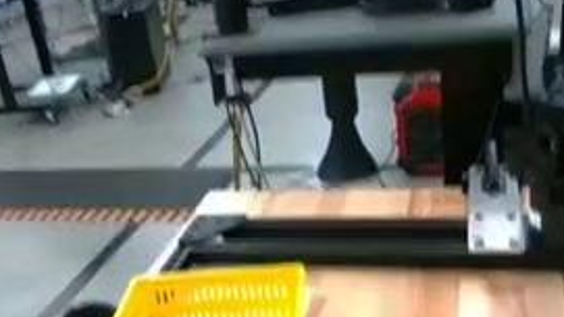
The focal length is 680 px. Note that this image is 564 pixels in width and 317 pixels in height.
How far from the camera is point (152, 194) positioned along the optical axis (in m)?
3.036

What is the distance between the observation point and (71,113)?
441.3cm

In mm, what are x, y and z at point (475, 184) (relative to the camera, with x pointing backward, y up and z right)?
(-748, -30, 210)

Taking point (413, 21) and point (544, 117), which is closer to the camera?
point (544, 117)

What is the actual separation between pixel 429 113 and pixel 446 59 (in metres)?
1.806

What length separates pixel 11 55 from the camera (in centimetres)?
513.6

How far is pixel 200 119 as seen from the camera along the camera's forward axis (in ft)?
12.864

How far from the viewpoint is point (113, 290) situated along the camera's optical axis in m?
2.327

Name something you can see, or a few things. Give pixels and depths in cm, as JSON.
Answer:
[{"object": "yellow bin", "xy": [200, 297], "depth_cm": 58.5}]

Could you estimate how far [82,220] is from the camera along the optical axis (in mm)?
2893

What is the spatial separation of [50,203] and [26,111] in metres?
1.680

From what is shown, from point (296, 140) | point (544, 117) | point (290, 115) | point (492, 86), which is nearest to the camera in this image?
point (544, 117)

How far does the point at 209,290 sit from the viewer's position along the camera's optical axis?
1.913ft

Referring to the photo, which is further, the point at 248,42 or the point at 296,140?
the point at 296,140

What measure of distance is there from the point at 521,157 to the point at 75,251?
230.6 centimetres

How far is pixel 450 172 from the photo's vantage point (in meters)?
0.968

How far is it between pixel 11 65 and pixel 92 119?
1.264 m

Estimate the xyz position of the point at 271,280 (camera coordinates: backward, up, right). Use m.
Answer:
(-0.567, -0.104, -0.009)
